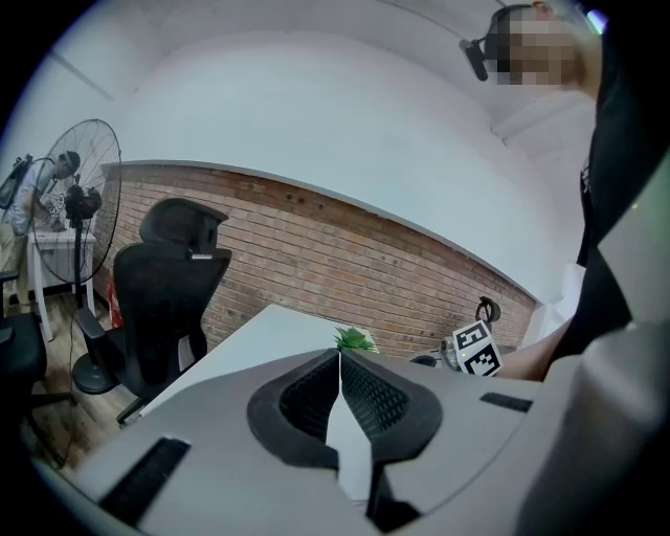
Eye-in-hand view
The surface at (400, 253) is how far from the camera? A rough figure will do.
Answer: Estimated at 38 inches.
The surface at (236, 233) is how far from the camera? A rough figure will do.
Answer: Estimated at 33 inches.
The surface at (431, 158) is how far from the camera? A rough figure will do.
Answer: Estimated at 31 inches.
